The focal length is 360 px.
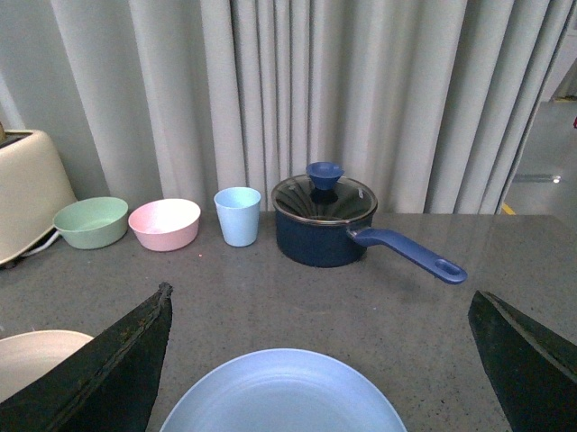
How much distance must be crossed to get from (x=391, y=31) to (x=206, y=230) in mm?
455

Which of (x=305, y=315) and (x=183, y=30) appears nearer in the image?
(x=305, y=315)

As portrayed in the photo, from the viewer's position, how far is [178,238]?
0.592m

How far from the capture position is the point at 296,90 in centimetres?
59.7

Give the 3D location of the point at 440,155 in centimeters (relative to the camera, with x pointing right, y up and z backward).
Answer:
(28.8, 12.4, -68.0)

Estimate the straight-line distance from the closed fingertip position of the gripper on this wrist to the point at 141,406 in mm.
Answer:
50

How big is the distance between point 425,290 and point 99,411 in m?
0.512

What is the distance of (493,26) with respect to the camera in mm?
527

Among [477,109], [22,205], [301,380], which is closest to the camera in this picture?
[301,380]

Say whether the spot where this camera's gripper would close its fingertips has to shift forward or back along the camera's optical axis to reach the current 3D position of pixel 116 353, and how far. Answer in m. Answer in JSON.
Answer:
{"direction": "back", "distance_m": 0.028}

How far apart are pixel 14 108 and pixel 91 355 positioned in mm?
715

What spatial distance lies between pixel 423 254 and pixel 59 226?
0.571 meters

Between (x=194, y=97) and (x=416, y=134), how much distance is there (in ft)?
1.304

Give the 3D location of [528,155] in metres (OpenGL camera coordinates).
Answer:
(0.469, 0.127, -0.695)

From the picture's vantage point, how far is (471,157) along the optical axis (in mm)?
671

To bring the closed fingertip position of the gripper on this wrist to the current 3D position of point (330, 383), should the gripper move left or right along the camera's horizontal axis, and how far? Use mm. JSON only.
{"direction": "right", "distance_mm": 35}

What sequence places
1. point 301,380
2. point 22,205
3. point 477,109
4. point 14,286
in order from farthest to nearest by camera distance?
point 477,109, point 22,205, point 14,286, point 301,380

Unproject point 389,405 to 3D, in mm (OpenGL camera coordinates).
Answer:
(95, -175, -335)

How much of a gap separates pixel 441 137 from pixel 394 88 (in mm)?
128

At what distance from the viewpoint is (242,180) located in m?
0.685

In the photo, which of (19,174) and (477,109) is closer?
(19,174)

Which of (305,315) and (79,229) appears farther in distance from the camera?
(79,229)

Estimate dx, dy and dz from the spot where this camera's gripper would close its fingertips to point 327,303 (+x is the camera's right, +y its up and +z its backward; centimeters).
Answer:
(4.6, -9.3, -39.5)

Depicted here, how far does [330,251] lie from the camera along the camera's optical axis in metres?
0.549

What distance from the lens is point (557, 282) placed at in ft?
1.781

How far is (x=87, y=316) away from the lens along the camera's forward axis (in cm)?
46.8

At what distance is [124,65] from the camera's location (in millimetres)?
590
